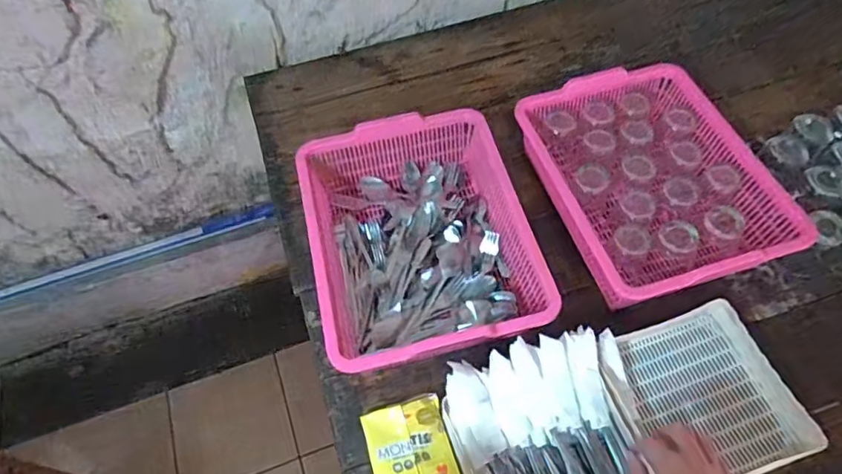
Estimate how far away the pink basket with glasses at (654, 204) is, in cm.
86.5
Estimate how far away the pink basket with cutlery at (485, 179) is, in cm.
82.6
